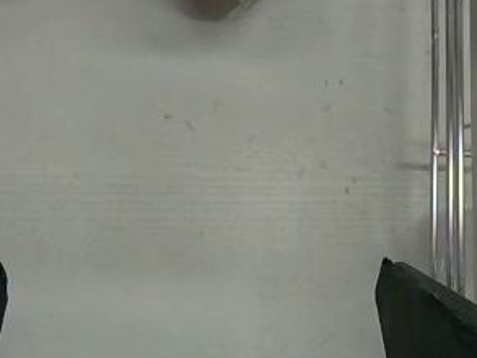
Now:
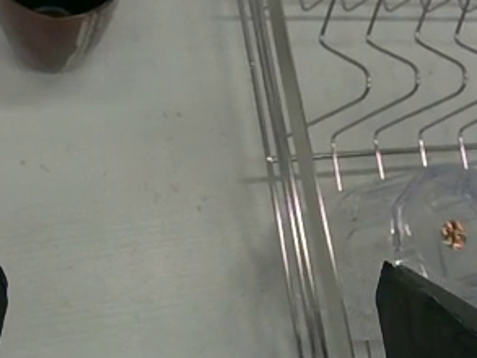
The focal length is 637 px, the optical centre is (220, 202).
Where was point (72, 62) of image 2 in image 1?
[234, 15]
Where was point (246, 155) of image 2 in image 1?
[410, 137]
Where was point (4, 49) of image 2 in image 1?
out of view
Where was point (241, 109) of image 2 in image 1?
[413, 84]
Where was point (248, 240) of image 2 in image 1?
[394, 232]
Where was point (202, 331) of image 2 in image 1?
[328, 323]
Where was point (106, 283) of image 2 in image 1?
[235, 257]
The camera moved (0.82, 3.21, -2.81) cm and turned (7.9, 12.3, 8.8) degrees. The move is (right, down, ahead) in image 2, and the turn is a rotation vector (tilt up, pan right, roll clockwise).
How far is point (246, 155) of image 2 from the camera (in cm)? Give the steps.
Same point in image 1: (410, 137)
Lens distortion: small
Without the rotation = (410, 137) rotated by (-7.9, -12.3, -8.8) degrees = (263, 209)
Shift in y = 209 - 155 = 54 px
Pixels from centre = 209 - 202 = 7 px
Depth = (focal length · move down - pixels from centre · move ahead) / shift = (637 · 3.21 - 7 · (-2.81)) / 54 = (2044.77 - (-19.67)) / 54 = 2064.44 / 54 = 38.2 cm
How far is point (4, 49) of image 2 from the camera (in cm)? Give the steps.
Same point in image 1: out of view, so can't triangulate
Depth by eye ≈ 36.1 cm
